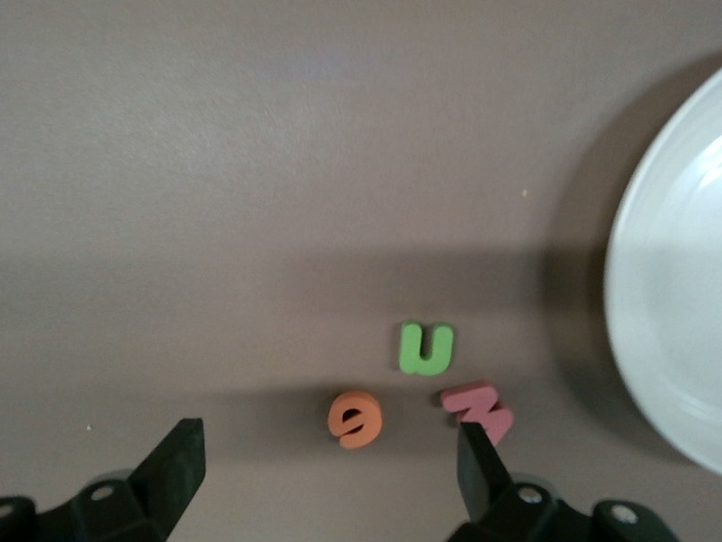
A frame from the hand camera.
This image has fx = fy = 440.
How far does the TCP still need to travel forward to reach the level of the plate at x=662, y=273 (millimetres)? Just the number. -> 37
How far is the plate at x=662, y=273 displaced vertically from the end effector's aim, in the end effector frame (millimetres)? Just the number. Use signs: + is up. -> 55
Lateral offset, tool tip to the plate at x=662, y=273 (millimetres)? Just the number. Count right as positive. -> 146
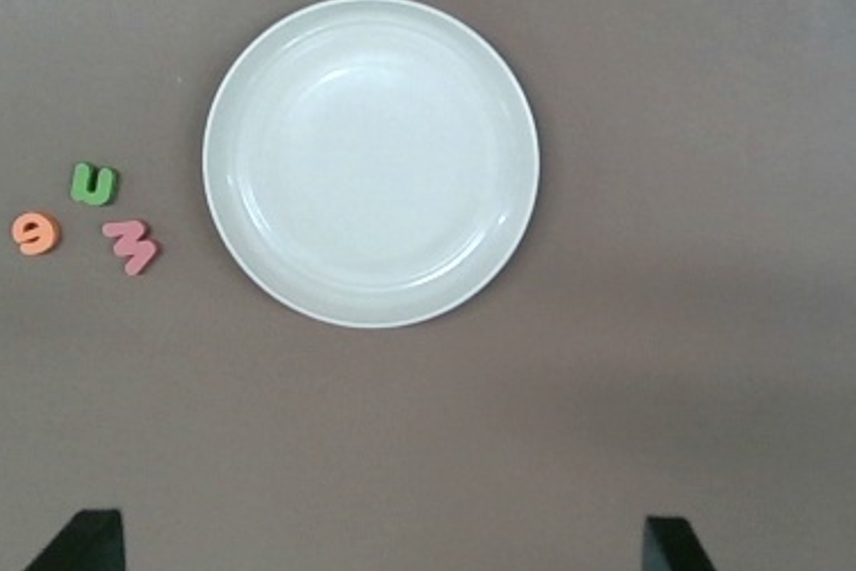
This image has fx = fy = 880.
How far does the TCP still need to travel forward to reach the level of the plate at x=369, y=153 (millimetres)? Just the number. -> 384
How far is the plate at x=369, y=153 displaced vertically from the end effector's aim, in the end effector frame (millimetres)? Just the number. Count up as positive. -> 53
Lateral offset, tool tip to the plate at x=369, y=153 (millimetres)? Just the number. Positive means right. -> -34
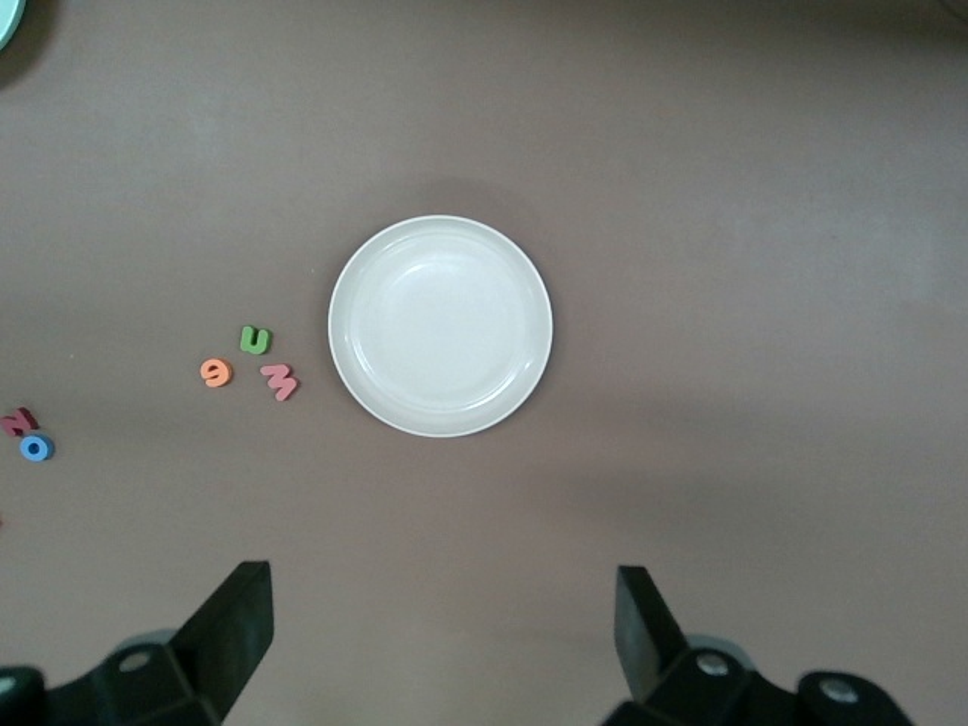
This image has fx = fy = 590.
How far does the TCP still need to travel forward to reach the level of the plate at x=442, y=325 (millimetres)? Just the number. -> 382
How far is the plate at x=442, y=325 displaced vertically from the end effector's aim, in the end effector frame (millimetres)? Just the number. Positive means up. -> 52
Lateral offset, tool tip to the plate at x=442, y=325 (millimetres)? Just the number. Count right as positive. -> -27
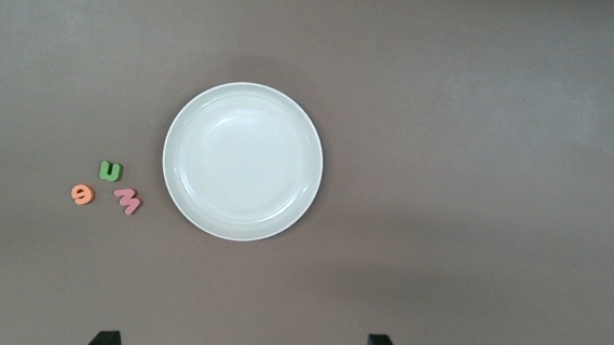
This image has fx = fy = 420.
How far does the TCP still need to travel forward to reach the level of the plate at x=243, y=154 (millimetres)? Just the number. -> 381
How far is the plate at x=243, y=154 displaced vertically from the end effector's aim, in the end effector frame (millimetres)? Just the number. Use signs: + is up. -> 63
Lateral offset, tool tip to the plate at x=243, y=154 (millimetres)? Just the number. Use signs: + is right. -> -27
